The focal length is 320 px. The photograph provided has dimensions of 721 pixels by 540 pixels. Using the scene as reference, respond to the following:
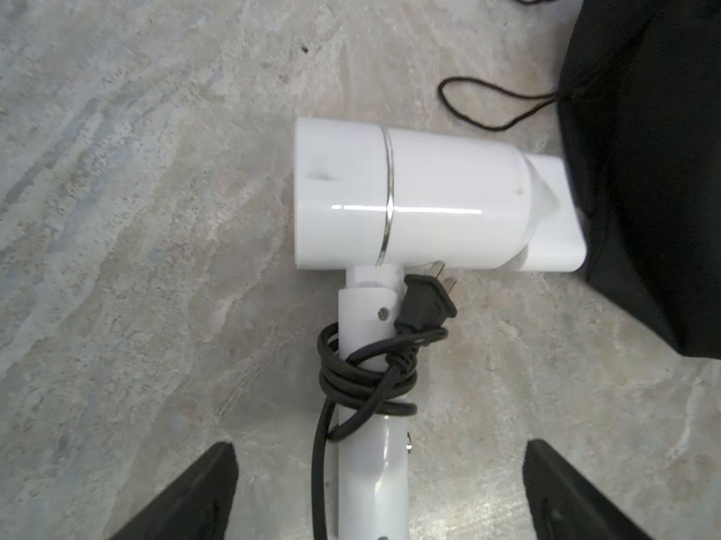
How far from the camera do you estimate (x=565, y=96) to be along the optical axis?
234 millimetres

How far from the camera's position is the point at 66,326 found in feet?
0.531

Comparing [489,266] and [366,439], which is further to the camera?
[489,266]

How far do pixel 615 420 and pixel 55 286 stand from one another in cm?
32.4

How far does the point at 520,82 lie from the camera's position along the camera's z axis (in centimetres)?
24.5

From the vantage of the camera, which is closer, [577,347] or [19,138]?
[19,138]

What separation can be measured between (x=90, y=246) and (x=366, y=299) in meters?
0.141

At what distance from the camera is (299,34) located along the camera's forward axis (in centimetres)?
21.9

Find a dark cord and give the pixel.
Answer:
[365,372]

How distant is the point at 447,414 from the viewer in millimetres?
182

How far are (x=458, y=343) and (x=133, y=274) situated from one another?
17.9 cm

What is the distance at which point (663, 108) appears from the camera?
0.170m

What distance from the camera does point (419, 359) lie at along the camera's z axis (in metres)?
0.186

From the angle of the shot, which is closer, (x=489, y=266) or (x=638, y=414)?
(x=489, y=266)

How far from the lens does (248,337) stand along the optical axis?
6.83 inches

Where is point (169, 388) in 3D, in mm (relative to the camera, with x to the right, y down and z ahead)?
(-92, 54, 163)

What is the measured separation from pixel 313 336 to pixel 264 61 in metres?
0.165

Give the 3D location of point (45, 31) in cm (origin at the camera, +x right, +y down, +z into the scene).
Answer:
(-17.2, -12.3, 19.0)
